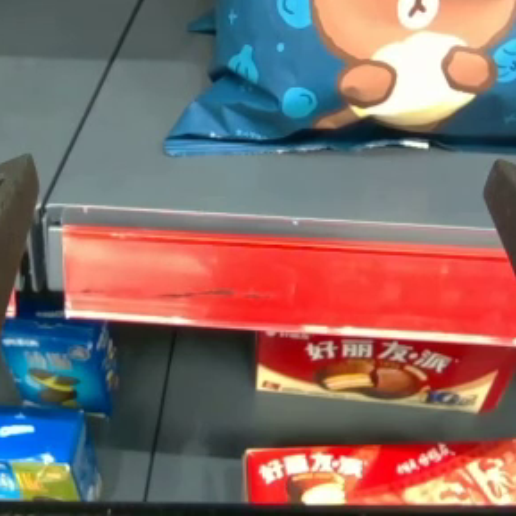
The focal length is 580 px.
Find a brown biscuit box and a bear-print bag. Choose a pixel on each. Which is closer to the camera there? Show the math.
Brown biscuit box: pixel (424, 374), depth ≈ 61.8 cm
Bear-print bag: pixel (402, 0), depth ≈ 24.4 cm
Compare the depths: 24.4 < 61.8
Closer to the camera: bear-print bag
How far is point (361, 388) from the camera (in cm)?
64.2
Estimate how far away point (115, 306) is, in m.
0.254
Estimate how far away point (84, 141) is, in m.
0.291
